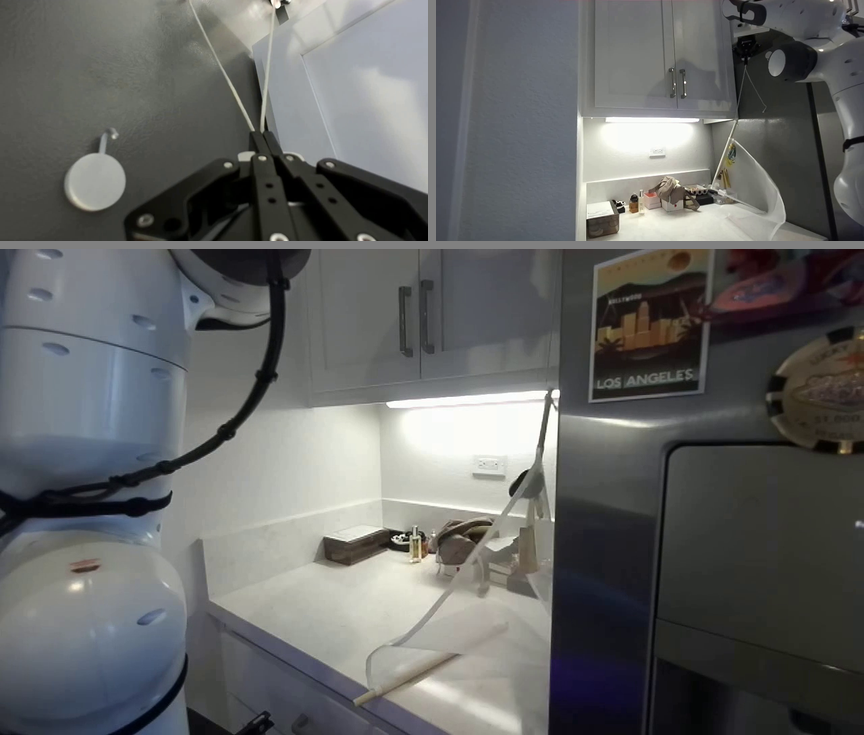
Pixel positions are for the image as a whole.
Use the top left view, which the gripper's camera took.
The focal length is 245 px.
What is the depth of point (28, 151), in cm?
13.1
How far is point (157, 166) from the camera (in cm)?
19.1
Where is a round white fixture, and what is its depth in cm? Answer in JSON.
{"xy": [94, 182], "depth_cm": 14.4}
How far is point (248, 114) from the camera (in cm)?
34.9
